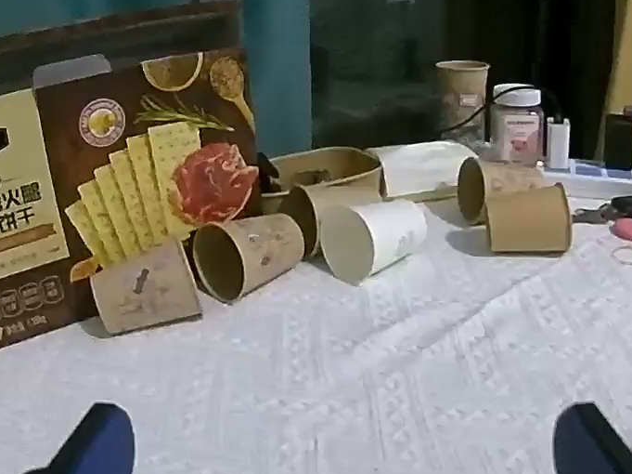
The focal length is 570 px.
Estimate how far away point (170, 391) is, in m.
0.397
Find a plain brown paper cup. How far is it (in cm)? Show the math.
Location: (237, 256)
Opposite edges: (244, 219), (254, 289)
Apparent span = sqrt((254 - 244)^2 + (289 - 219)^2) = 71 px
Physical span: about 6.2 cm
Distance = focal length * physical span / apparent span = 570 * 6.2 / 71 = 49.8 cm
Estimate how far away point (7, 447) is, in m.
0.335
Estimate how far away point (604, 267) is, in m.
0.521
